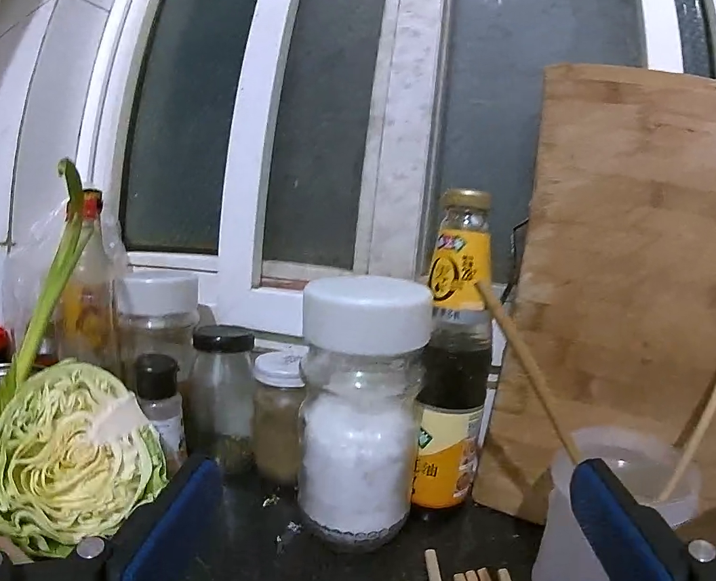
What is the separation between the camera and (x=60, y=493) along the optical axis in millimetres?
193

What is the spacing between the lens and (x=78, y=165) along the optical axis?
44.7cm

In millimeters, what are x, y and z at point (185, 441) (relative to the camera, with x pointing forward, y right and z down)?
(312, -147, 122)

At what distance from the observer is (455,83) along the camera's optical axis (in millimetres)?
341

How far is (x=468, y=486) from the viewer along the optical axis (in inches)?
11.26

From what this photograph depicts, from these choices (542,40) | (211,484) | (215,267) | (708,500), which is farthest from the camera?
(215,267)

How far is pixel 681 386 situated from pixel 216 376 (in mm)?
357

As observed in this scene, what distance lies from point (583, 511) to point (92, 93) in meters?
0.637

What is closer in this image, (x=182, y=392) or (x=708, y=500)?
(x=708, y=500)

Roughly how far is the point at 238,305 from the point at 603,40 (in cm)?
43.8

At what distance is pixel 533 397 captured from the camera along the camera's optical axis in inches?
11.31

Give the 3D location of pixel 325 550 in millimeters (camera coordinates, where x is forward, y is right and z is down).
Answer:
(244, -25, 176)

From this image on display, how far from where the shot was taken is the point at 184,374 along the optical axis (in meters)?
0.328

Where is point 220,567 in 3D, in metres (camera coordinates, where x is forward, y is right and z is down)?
(0.215, -0.094, 0.175)

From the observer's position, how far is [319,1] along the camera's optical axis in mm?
354

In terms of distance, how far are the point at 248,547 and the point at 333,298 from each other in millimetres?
182

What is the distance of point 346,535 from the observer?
23.4 cm

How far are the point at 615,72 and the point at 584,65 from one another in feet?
0.095

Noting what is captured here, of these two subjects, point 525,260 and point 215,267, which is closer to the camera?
point 525,260

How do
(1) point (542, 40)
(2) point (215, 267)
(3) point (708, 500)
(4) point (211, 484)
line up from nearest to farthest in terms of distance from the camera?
(4) point (211, 484) → (3) point (708, 500) → (1) point (542, 40) → (2) point (215, 267)

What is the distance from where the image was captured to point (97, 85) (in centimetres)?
43.1

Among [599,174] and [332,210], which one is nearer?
[599,174]

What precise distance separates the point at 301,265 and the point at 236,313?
77 mm
